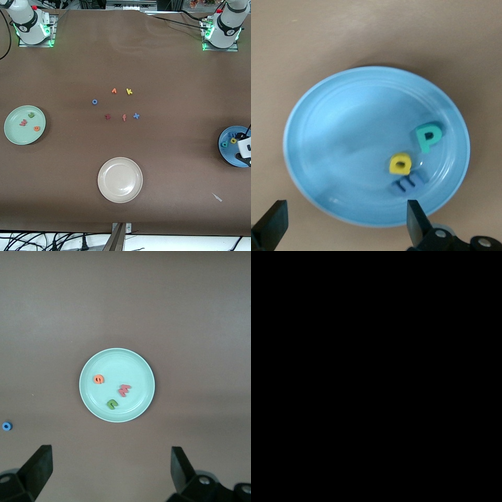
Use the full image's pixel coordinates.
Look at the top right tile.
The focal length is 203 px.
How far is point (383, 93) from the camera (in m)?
0.207
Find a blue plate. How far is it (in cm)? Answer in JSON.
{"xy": [348, 105], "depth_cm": 21.7}
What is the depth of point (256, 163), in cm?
26.2
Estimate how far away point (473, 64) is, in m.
0.193
